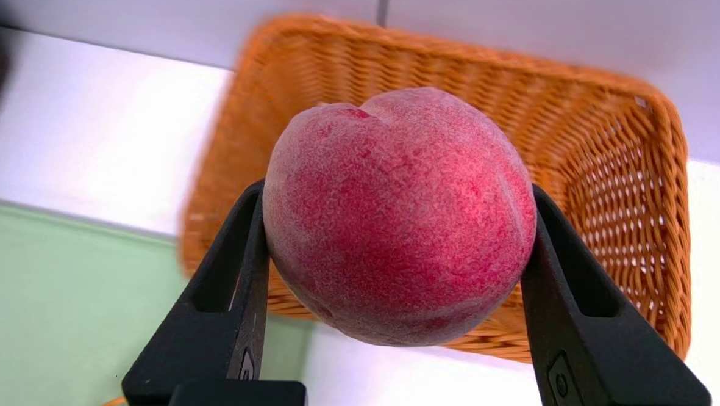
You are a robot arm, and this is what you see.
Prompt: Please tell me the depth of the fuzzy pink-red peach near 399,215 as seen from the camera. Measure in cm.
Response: 7.6 centimetres.

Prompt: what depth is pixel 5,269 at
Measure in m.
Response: 0.297 metres.

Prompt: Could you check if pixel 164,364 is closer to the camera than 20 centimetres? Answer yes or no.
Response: Yes.

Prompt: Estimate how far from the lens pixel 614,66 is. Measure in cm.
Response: 27.3 centimetres.

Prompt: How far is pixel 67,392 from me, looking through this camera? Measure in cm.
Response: 27.2 centimetres.

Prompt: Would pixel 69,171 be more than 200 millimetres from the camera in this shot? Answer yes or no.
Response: Yes.

